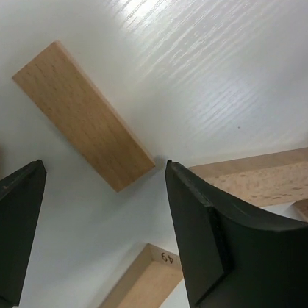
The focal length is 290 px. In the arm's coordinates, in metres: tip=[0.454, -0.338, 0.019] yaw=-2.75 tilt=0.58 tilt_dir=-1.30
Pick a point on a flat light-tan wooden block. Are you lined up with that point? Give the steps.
Flat light-tan wooden block: at (83, 124)
Where the gripper would land: (103, 167)
Gap right in the image ≈ -0.009 m
Gap up in the image ≈ 0.025 m
Image right, in the arm's axes = (cos(yaw), sin(yaw)) = (cos(-2.75), sin(-2.75)) = (-0.924, -0.382)
Image up, in the arm's axes = (-sin(yaw), cos(yaw)) = (0.382, -0.924)
Move = gap right × image right + gap up × image up = -0.009 × (-0.924, -0.382) + 0.025 × (0.382, -0.924) = (0.018, -0.020) m
Goal = tip + move = (0.454, -0.338) + (0.018, -0.020) = (0.472, -0.358) m
Length of the move = √(0.018² + (-0.020)²) = 0.027 m
Lined up (within 0.02 m)? 0.027 ≥ 0.02, so no
